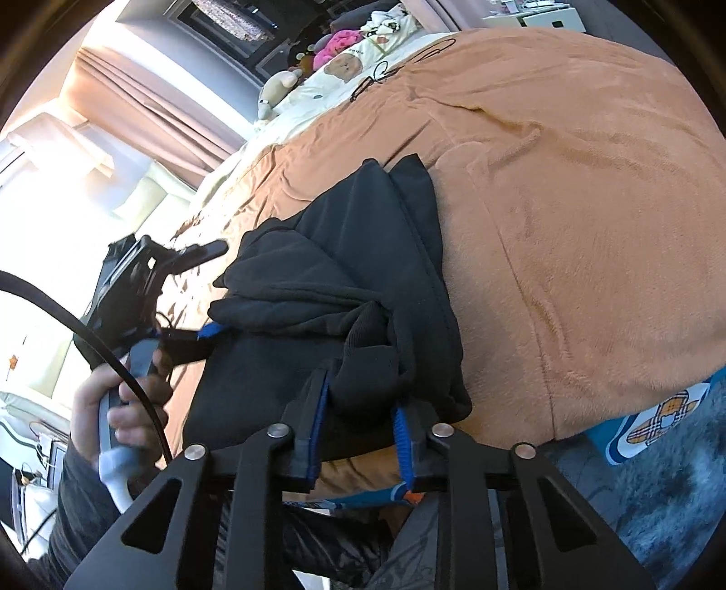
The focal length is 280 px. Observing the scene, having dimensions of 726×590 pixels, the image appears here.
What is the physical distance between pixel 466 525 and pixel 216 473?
0.063 meters

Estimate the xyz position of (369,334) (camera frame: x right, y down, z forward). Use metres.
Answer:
(0.003, 0.011, 0.129)

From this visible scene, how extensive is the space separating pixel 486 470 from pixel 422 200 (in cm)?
22.0

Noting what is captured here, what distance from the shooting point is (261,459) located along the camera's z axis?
0.064 meters

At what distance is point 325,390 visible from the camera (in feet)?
0.331

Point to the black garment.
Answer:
(363,291)

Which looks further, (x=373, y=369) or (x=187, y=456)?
(x=373, y=369)

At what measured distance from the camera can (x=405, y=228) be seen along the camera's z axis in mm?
199

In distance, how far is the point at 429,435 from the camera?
7.5 cm

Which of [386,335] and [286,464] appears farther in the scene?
[386,335]

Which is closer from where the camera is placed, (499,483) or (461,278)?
(499,483)

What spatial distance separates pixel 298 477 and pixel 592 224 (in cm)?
21.3

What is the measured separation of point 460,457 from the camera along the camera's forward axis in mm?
66

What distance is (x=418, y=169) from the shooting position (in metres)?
0.260

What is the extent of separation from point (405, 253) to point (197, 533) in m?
0.179

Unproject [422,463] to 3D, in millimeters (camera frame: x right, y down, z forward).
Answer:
(16, 41, 69)

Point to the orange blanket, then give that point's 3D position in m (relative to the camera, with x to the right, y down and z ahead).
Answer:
(567,204), at (0.148, -0.076, 0.159)

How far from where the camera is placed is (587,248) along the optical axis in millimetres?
141

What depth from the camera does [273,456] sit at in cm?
6.8
